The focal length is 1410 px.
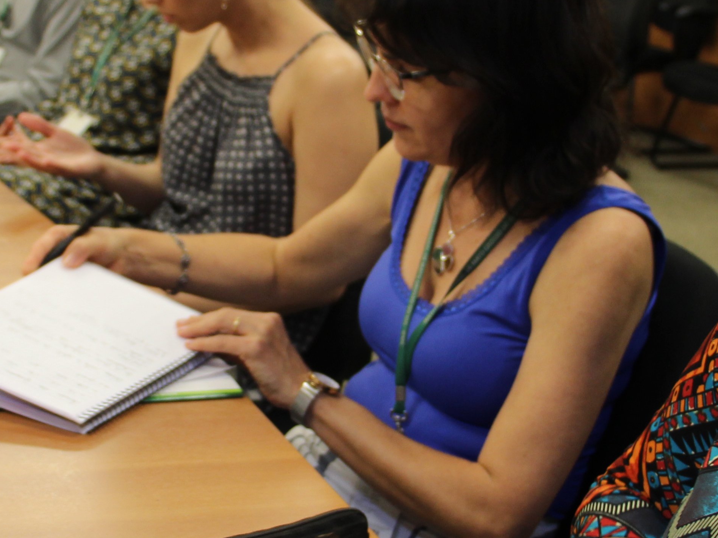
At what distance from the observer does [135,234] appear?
2.10 metres

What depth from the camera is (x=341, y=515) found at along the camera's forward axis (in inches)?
49.7

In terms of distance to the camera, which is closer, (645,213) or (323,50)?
(645,213)

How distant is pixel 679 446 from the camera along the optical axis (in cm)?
128

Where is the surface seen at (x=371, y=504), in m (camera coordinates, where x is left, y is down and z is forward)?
(-0.01, 0.28, 1.70)

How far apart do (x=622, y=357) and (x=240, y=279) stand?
768mm

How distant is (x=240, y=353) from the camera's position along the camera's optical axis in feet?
5.54

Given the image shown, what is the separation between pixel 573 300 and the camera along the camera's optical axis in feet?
5.10

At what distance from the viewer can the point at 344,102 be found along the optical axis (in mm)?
2394

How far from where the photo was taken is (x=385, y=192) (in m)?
2.12

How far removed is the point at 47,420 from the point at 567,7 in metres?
0.75

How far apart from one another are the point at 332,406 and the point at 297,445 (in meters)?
0.26

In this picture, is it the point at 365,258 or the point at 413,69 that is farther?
the point at 365,258

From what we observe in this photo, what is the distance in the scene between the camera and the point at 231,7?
254cm

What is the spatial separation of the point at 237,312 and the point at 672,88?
17.0 feet

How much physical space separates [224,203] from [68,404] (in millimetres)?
1060

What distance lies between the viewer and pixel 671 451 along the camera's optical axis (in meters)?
1.29

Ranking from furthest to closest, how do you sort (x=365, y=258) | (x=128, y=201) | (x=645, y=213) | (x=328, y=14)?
(x=328, y=14) > (x=128, y=201) > (x=365, y=258) > (x=645, y=213)

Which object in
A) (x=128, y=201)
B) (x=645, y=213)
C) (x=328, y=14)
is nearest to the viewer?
(x=645, y=213)

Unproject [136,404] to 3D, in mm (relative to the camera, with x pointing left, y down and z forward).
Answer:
(253, 154, 1584)

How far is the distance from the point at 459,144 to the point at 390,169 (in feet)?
1.30

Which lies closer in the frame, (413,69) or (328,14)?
(413,69)

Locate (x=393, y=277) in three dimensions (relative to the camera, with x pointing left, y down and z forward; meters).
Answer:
(-0.04, 0.01, 1.82)
